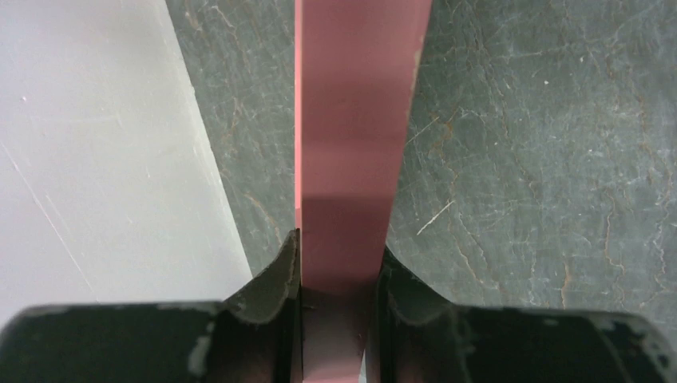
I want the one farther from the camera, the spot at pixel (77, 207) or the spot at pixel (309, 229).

The spot at pixel (77, 207)

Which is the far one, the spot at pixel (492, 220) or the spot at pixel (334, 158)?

The spot at pixel (492, 220)

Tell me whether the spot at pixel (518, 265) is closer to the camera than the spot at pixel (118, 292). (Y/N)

Y

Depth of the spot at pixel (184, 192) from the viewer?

0.577 m

